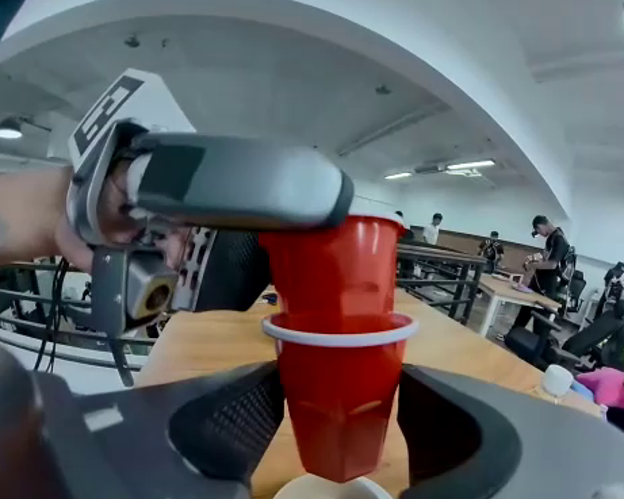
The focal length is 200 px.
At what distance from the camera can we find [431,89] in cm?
113.3

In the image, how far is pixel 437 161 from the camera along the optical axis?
16.379 ft

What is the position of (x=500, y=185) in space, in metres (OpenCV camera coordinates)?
(4.874, -1.840, 3.979)

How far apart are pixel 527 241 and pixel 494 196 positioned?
151.7cm

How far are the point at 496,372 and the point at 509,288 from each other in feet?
6.164

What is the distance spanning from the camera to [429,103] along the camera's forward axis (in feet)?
9.661

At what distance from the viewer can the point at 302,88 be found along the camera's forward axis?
140.63 inches

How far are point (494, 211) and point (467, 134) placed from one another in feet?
7.594

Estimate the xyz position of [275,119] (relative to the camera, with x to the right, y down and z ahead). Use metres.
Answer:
(-1.063, -3.527, 5.170)

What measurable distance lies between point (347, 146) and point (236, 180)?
273.57 inches

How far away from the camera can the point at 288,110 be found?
4.559 metres

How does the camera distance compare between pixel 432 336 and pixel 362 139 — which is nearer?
pixel 432 336

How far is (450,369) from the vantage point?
0.398 metres

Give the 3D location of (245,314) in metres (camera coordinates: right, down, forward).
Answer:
(-0.207, 0.195, 0.603)

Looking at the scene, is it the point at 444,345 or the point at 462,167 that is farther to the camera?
the point at 462,167

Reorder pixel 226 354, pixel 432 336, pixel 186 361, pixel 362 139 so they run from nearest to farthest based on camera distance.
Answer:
1. pixel 186 361
2. pixel 226 354
3. pixel 432 336
4. pixel 362 139

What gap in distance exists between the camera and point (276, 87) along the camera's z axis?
3.636m

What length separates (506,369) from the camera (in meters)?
0.369

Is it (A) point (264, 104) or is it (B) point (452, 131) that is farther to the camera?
(A) point (264, 104)

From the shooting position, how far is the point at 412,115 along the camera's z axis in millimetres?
3329

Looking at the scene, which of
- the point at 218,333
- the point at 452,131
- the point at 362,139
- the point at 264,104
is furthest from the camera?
the point at 362,139

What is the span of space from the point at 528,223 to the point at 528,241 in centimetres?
43.1

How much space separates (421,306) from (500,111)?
184.3cm
